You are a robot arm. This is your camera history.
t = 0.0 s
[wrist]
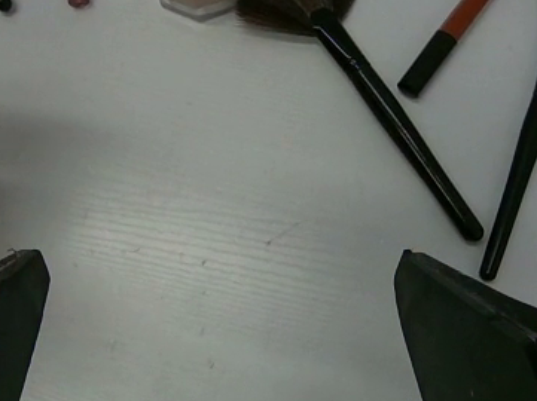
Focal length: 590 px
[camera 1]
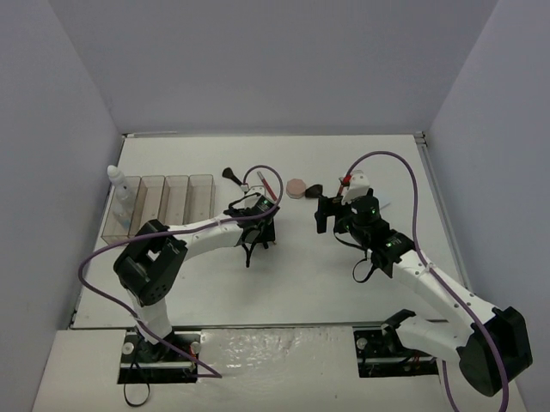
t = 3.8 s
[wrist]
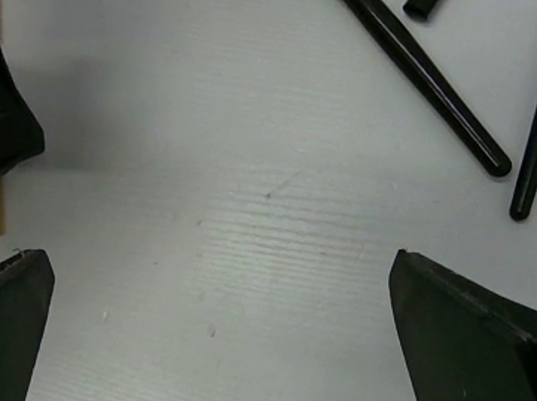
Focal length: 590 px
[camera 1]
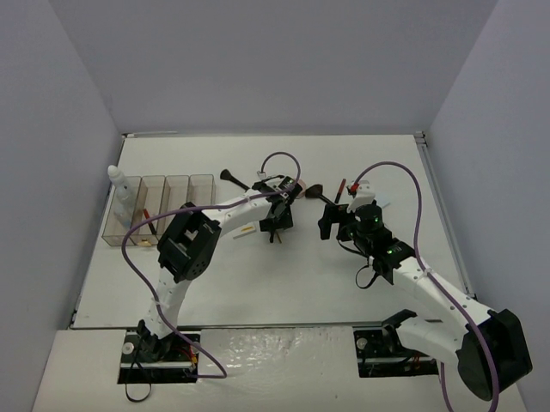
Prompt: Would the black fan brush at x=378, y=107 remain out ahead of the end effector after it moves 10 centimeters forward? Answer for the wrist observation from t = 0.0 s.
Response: yes

